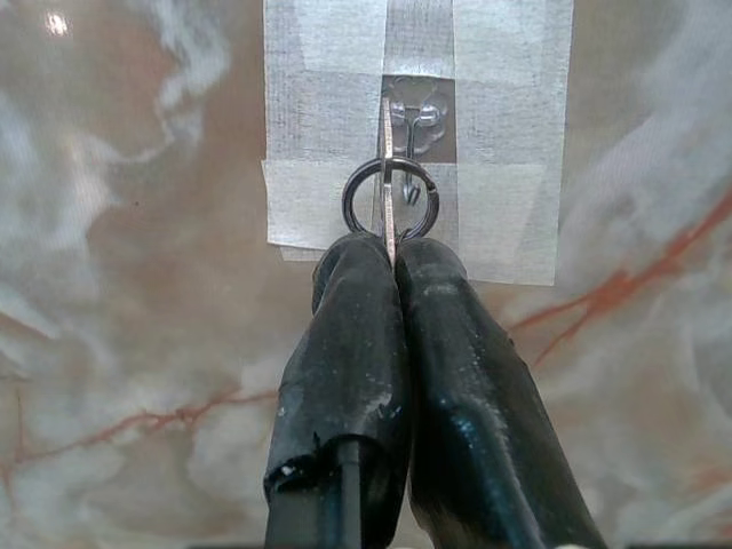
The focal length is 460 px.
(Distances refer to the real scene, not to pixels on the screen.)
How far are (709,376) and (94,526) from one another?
28.9 cm

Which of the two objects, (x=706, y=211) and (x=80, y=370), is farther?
(x=80, y=370)

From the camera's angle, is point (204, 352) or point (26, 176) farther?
point (204, 352)

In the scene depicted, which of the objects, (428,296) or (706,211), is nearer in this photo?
(428,296)

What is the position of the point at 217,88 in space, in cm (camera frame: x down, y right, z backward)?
(-5.5, -4.4, -14.1)

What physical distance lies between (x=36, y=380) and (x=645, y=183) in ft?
0.796

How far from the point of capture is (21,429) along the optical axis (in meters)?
0.195

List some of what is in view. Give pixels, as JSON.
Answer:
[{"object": "key ring", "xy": [389, 196]}]

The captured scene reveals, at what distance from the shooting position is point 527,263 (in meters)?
0.164

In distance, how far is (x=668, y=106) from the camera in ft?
0.476

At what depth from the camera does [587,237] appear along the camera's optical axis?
0.162m

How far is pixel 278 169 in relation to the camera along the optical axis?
0.150 metres

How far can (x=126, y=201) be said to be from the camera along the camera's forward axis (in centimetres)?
15.6

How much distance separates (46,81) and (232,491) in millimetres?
181

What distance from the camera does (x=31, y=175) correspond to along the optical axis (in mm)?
152

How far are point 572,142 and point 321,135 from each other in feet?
0.265

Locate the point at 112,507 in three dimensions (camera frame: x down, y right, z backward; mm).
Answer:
(113, -117, -215)

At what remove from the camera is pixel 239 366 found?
0.606ft
